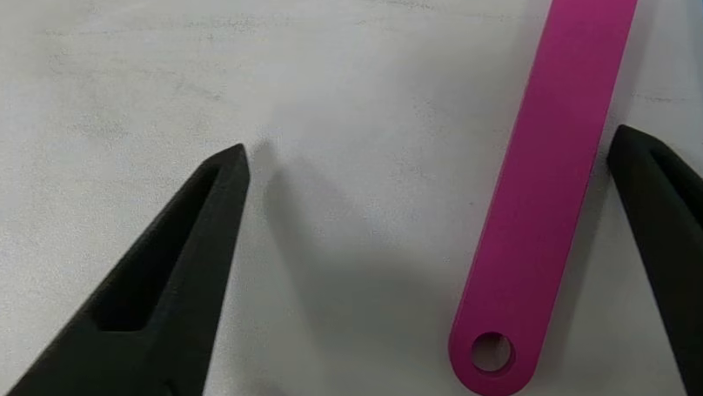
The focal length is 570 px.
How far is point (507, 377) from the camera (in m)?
0.112
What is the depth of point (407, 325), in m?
0.123
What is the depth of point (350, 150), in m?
0.132
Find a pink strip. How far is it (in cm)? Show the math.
Position in the image: (517, 270)
Edge pixels: (518, 112), (599, 135)
Size in the image = √((599 − 518)² + (135 − 112)²) = 84 px
Physical size ≈ 1.7 cm
Depth = focal length × physical size ÷ size in the image = 570 × 1.7 ÷ 84 = 11.5 cm
